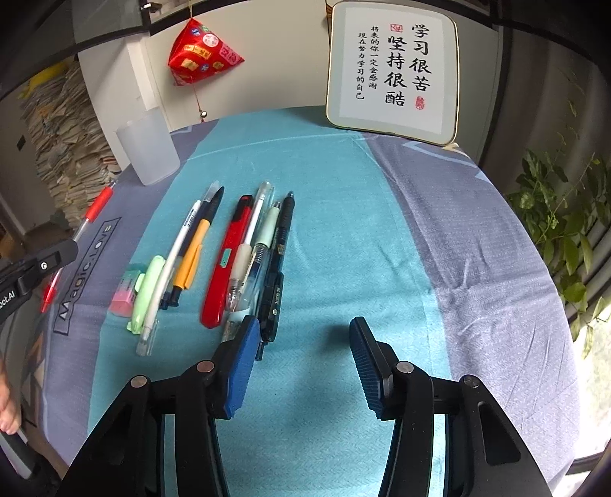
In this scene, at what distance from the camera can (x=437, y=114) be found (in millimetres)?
242

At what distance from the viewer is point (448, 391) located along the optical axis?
6.3 centimetres

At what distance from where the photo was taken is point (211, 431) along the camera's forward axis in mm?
51

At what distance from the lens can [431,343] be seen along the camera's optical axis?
0.386 feet

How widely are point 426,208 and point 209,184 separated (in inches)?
8.93

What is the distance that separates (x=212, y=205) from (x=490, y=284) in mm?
243

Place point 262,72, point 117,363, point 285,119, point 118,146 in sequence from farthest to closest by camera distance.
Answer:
point 118,146, point 262,72, point 285,119, point 117,363

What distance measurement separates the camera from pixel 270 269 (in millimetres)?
154

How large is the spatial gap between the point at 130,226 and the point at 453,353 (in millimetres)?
319

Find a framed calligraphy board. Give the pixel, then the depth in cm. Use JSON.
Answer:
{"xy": [393, 69], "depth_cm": 23.1}

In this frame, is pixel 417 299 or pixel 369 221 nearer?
pixel 417 299

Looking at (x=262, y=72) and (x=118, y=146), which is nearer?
(x=262, y=72)

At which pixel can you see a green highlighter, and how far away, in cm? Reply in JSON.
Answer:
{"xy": [147, 283], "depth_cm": 14.9}

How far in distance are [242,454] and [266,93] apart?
2.372 ft

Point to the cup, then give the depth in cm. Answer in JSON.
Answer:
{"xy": [149, 149], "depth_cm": 23.2}

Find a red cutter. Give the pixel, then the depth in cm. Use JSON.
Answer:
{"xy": [227, 260], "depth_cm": 16.2}

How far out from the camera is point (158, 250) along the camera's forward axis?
7.27 inches

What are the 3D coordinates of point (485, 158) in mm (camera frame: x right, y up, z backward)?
(671, 380, -611)

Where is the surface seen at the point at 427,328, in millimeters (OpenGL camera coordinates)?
(74, -40, -123)

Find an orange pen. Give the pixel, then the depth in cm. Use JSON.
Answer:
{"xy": [193, 252], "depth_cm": 17.0}

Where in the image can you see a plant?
(565, 214)

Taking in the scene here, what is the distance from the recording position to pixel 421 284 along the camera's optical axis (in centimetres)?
14.2

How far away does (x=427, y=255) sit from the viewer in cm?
15.6
